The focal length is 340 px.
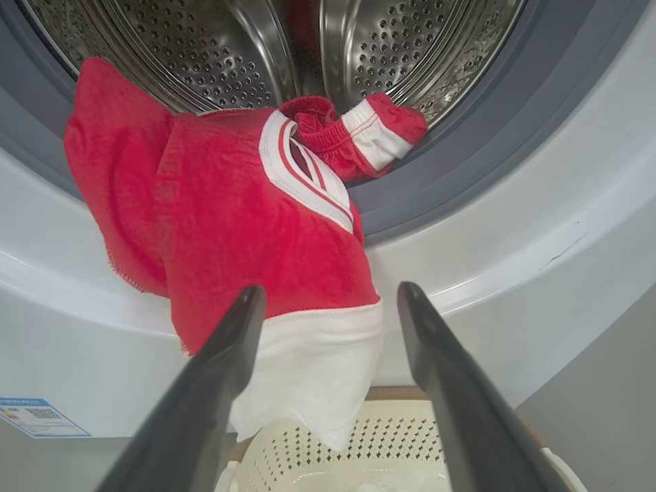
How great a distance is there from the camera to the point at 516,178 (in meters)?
0.208

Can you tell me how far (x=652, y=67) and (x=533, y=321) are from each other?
20.8cm

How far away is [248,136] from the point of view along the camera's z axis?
0.678 feet

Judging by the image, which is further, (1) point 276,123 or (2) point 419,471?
(2) point 419,471

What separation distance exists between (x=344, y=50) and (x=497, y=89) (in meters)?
0.351

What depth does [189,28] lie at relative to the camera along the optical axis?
1.480 ft

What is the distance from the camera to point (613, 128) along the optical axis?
18.8cm

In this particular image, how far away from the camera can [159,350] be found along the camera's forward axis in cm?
27.2

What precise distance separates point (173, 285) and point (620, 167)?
27.6cm

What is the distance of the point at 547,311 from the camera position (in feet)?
0.941

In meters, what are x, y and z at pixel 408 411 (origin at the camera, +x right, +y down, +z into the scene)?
(0.091, 0.187, 0.359)

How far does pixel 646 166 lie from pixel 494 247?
9.7 cm

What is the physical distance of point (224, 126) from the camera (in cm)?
21.2

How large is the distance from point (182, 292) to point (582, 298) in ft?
1.035

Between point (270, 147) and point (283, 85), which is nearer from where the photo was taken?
point (270, 147)

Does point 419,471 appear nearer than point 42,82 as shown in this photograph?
No

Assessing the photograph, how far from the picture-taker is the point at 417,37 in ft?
1.507

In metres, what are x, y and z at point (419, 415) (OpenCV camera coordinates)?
(0.104, 0.193, 0.361)

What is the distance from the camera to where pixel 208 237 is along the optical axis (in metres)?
0.190

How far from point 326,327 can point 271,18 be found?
1.437 ft

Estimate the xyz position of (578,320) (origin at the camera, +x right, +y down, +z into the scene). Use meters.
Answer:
(0.237, 0.071, 0.302)
